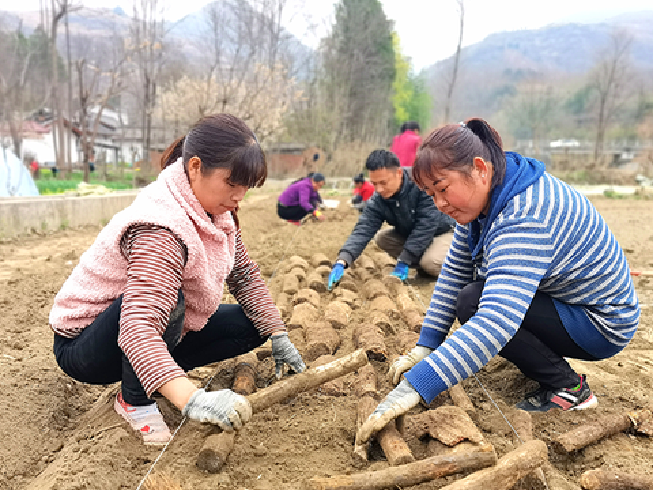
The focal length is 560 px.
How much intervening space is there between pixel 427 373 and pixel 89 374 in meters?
1.47

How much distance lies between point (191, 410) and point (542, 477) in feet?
4.07

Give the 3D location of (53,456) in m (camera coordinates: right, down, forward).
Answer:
(-1.21, 0.94, 2.51)

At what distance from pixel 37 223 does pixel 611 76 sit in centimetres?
3274

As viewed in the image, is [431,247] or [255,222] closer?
[431,247]

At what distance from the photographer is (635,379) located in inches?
123

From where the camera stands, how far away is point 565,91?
59.1 metres

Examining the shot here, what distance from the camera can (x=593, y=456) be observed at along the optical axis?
217 cm

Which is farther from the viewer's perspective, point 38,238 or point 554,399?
point 38,238

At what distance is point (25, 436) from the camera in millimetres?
2610

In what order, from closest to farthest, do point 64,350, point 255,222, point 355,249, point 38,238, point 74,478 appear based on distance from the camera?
point 74,478 → point 64,350 → point 355,249 → point 38,238 → point 255,222

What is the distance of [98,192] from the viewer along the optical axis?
1109 centimetres

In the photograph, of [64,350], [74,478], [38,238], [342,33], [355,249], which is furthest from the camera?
[342,33]

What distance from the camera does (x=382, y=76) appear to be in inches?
1295

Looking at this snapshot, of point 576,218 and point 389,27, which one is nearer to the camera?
point 576,218

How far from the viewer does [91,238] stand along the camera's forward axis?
25.8 ft

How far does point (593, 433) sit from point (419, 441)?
724mm

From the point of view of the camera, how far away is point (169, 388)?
6.32ft

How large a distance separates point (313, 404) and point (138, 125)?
116ft

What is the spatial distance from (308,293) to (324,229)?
15.7ft

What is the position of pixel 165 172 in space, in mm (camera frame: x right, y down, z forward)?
(-647, -291, 2331)

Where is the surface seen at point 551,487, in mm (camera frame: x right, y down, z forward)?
(789, 850, 1897)

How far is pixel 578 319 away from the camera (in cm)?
246
